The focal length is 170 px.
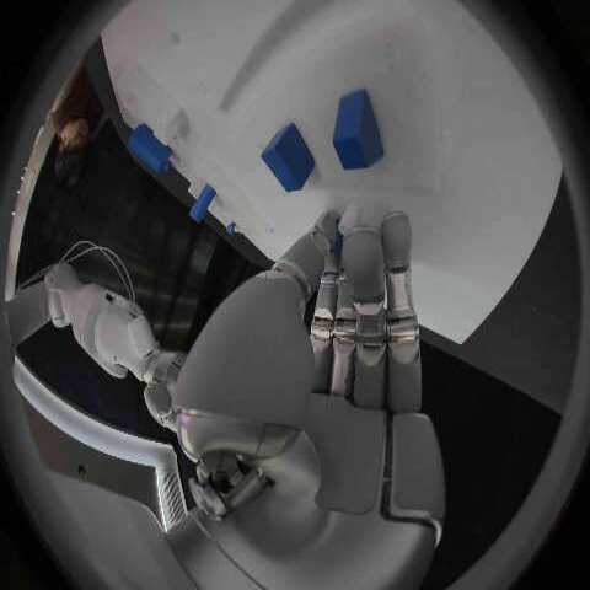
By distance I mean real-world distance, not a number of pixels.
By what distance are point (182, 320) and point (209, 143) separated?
1.184 metres

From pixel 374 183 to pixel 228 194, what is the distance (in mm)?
165

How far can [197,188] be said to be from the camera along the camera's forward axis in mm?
211

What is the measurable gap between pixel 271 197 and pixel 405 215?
107mm

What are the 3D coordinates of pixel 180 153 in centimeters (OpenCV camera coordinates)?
(-14.5, -14.6, 15.0)

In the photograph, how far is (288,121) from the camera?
62 millimetres

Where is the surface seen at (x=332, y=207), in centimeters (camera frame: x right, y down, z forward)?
(2.4, -4.8, 10.2)

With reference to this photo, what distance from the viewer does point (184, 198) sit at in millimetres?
459

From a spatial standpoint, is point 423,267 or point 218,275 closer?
point 423,267

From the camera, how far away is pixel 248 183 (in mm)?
133

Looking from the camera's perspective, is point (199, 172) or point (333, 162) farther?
point (199, 172)

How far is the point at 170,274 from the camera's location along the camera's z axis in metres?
0.877

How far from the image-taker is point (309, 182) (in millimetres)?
92

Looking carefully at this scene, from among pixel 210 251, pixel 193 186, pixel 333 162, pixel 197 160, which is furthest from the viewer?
pixel 210 251

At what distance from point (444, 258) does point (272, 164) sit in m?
0.103

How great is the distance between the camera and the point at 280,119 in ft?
0.206

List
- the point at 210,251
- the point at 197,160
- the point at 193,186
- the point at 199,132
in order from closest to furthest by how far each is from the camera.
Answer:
the point at 199,132 < the point at 197,160 < the point at 193,186 < the point at 210,251

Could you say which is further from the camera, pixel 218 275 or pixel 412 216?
pixel 218 275

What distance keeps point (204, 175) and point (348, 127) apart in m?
0.191

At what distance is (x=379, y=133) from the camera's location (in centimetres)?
4.5

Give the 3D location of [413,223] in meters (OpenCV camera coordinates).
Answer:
(0.063, -0.032, 0.073)

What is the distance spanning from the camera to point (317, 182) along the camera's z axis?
0.089 m

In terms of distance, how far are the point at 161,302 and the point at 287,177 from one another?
120.1 cm
